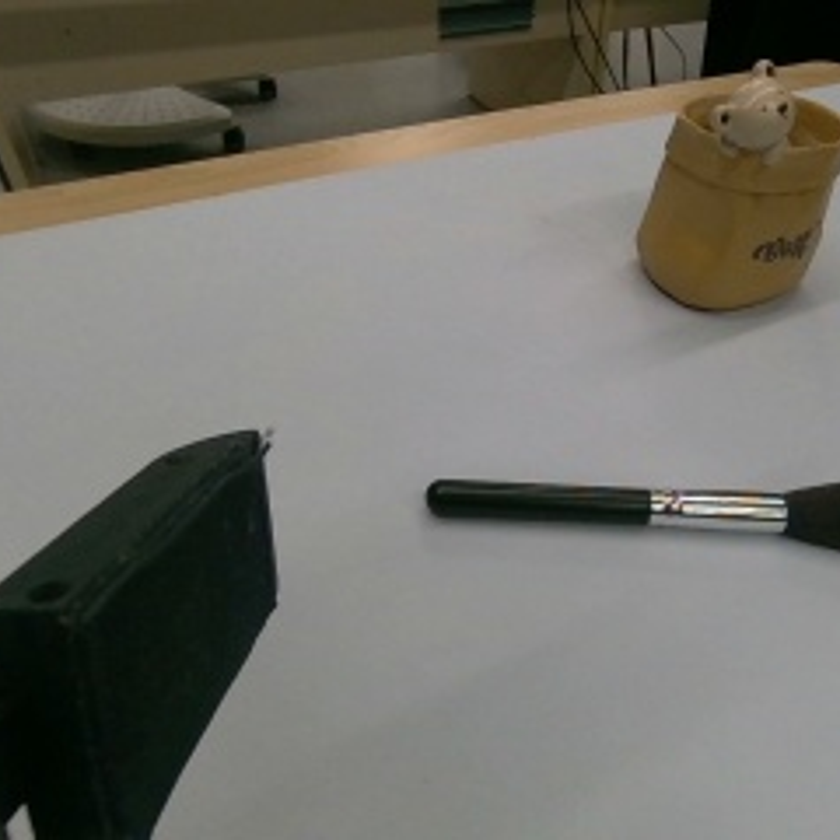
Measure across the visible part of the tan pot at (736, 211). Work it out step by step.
Actual size ~ 7.5 cm
Edges: (660, 174), (820, 226)
Apparent size = sqrt((820 - 660)**2 + (226 - 174)**2) = 168 px
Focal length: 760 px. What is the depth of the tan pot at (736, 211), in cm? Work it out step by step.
Distance from the camera = focal length * actual size / apparent size = 760 * 7.5 / 168 = 33.9 cm
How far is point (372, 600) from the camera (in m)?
0.23
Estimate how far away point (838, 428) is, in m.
0.30
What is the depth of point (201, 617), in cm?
8.0
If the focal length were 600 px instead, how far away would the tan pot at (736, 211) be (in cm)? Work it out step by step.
Distance from the camera = focal length * actual size / apparent size = 600 * 7.5 / 168 = 26.8 cm
